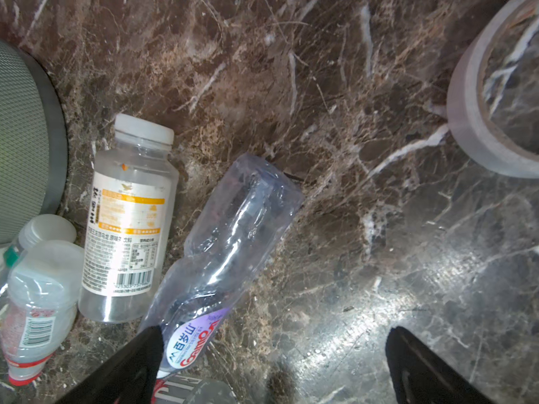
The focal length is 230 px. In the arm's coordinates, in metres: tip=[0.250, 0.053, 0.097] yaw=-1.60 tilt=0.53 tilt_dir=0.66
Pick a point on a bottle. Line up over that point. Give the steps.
Bottle: at (135, 175)
Spot straight below the gripper: (310, 271)
Gap right in the picture ≈ -0.115 m
Gap up in the picture ≈ 0.069 m
Picture right, in the arm's axes = (cos(yaw), sin(yaw)) = (cos(-1.60), sin(-1.60)) = (-0.029, -1.000)
Picture up, in the arm's axes = (-sin(yaw), cos(yaw)) = (1.000, -0.029)
Move = gap right × picture right + gap up × picture up = -0.115 × (-0.029, -1.000) + 0.069 × (1.000, -0.029) = (0.072, 0.113) m
Goal = tip + move = (0.250, 0.053) + (0.072, 0.113) = (0.322, 0.166) m
Length of the move = √(0.072² + 0.113²) = 0.134 m
Already lined up (within 0.02 m)? 0.134 ≥ 0.02, so no
